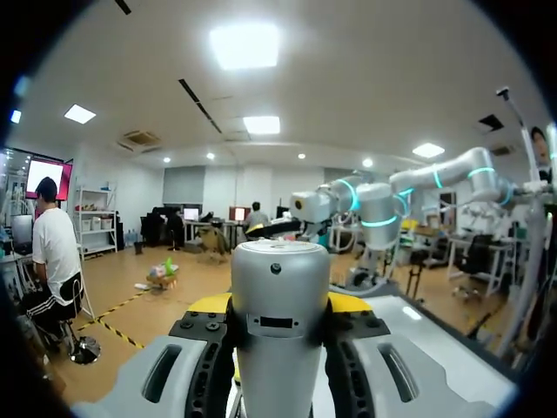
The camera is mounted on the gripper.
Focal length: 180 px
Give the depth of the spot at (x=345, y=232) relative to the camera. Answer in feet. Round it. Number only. 15
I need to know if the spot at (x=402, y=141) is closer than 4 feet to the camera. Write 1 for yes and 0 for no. 0
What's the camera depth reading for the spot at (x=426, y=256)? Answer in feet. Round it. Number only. 10
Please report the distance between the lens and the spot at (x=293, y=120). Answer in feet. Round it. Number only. 9
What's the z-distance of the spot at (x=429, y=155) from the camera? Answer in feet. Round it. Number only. 11
